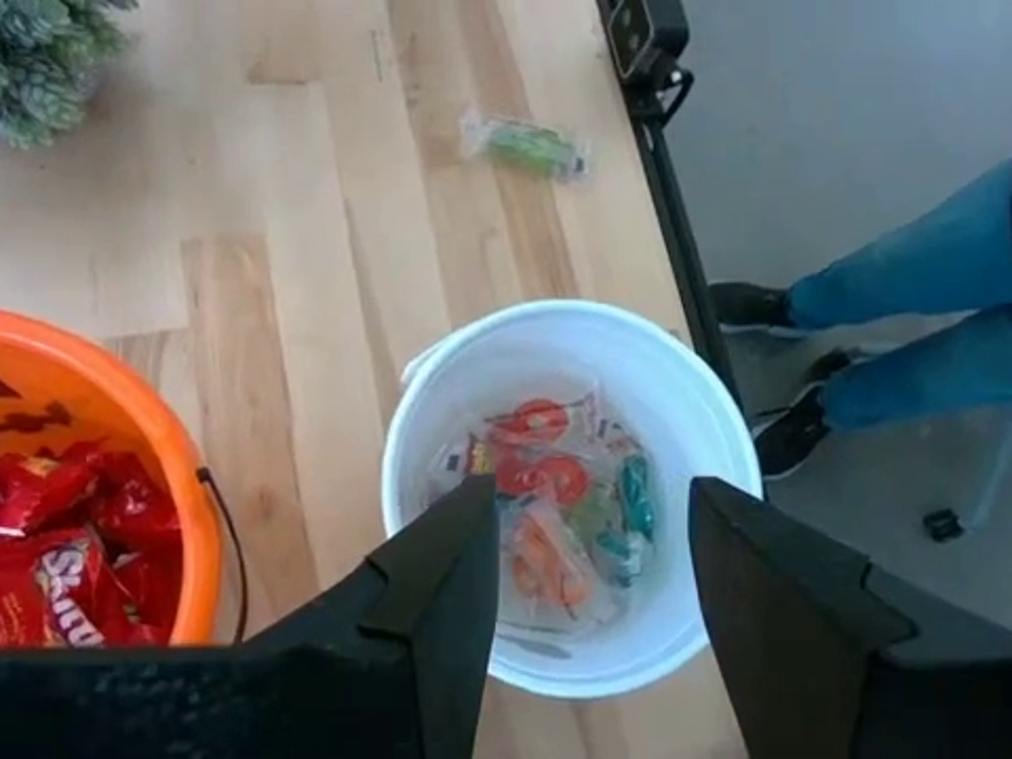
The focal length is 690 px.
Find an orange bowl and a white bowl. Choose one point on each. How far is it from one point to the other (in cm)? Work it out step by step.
Orange bowl: pixel (91, 388), depth ≈ 22.0 cm
White bowl: pixel (435, 412), depth ≈ 27.8 cm
Difference across the image ≈ 10.4 cm
Depth difference = 27.8 − 22.0 = 5.8 cm
Total distance = √(difference across the image² + depth difference²) = √(10.4² + 5.8²) = 11.9 cm
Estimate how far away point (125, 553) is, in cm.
27.3
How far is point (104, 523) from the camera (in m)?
0.268
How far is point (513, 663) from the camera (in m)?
0.241
